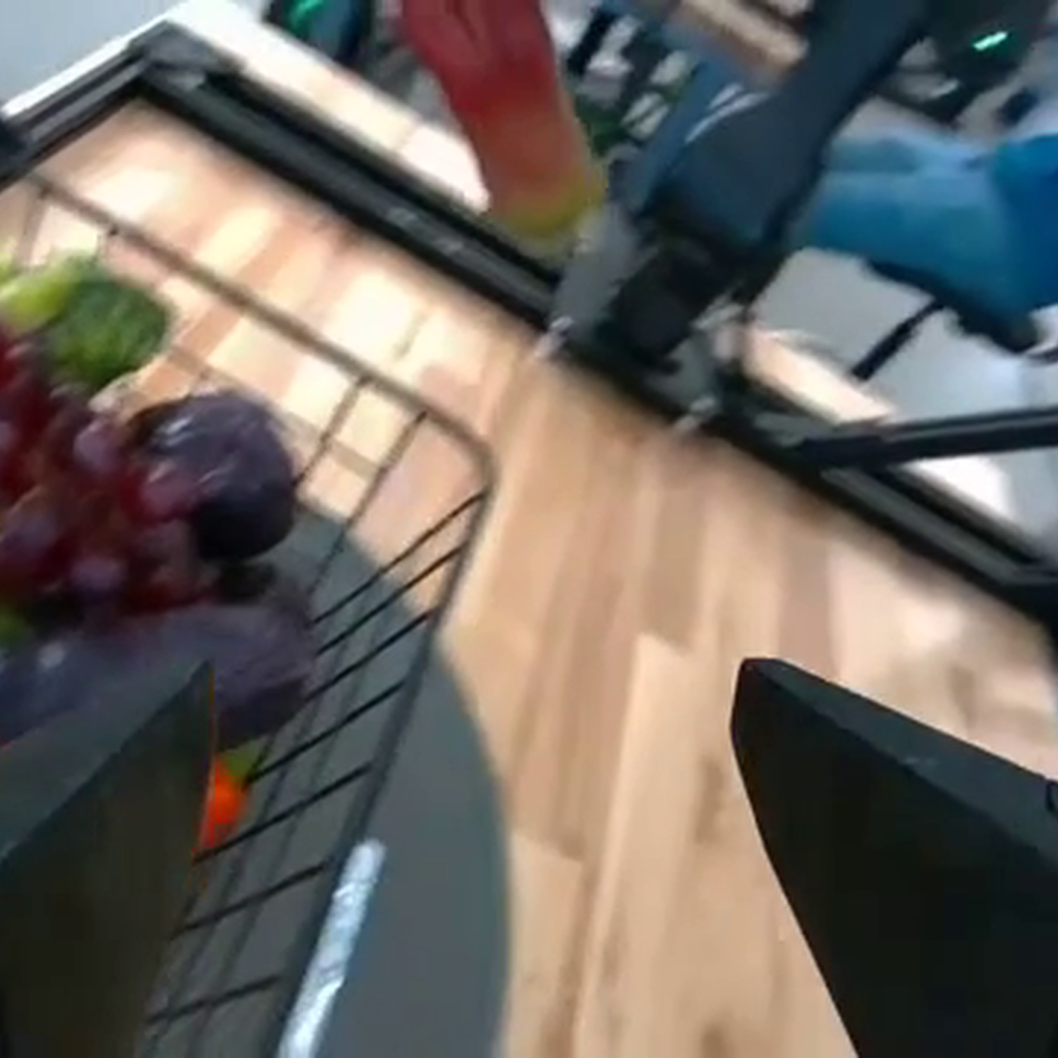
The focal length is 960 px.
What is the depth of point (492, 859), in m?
0.385
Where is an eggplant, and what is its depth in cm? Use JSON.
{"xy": [210, 430], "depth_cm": 31.0}
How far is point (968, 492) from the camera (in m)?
0.730
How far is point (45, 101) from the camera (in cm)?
54.0
